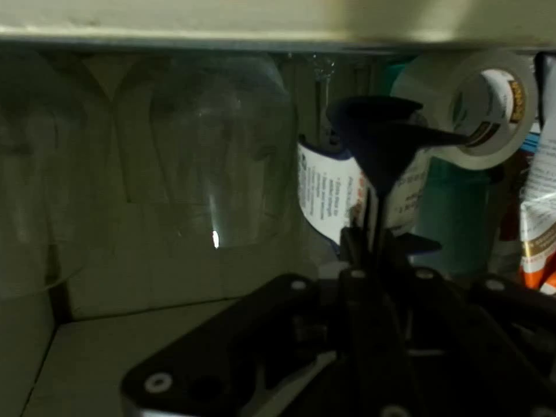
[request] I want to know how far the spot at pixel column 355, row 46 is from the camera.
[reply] The camera is 0.145 meters from the spot at pixel column 355, row 46.
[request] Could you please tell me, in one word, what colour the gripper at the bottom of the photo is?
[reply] Black
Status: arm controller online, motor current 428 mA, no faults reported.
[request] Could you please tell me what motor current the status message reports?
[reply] The reported motor current is 428 mA.
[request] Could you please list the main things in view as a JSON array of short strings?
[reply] ["clear glasses", "roll of tape", "curved white label with printed text", "black gripper", "orange and white packaging", "teal object"]
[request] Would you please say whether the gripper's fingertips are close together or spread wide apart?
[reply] The gripper's fingertips are close together.
